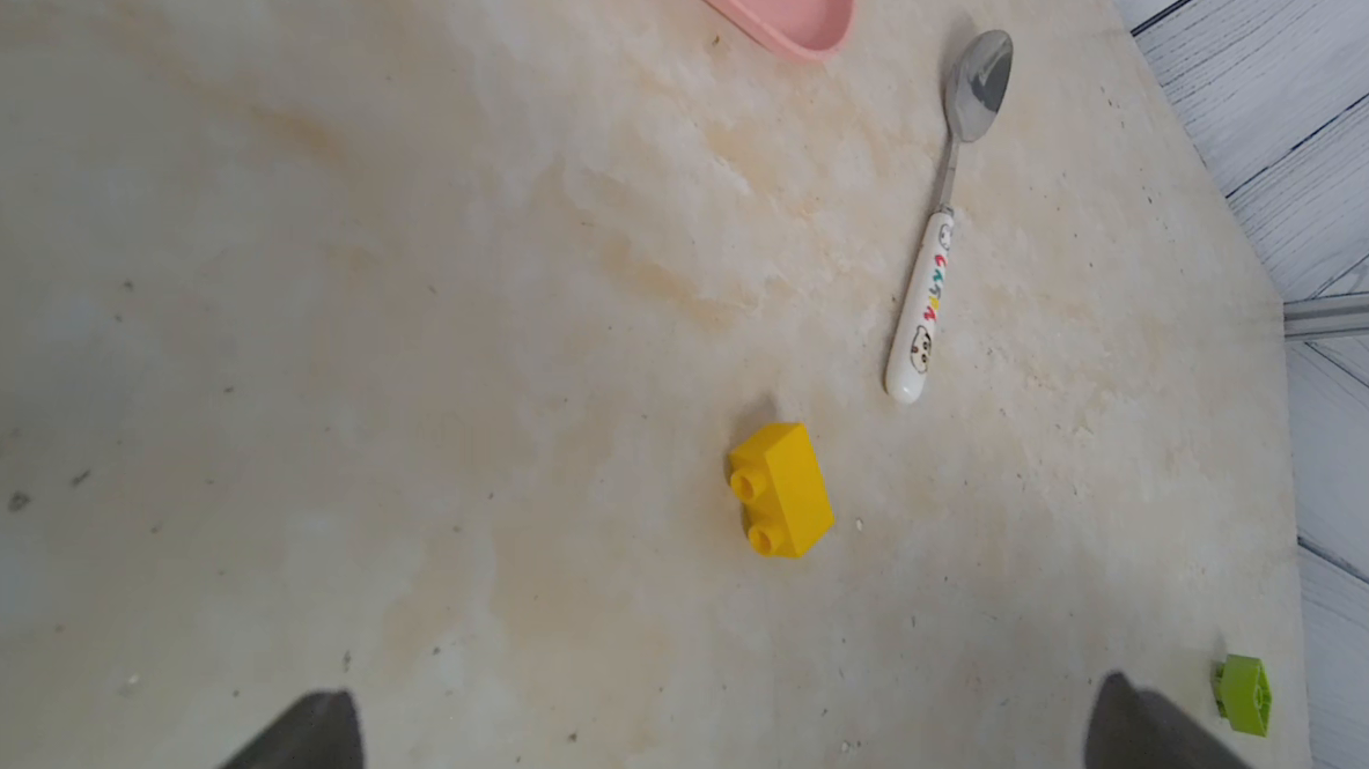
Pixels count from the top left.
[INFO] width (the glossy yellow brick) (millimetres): 26
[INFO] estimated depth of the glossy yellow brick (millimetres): 222
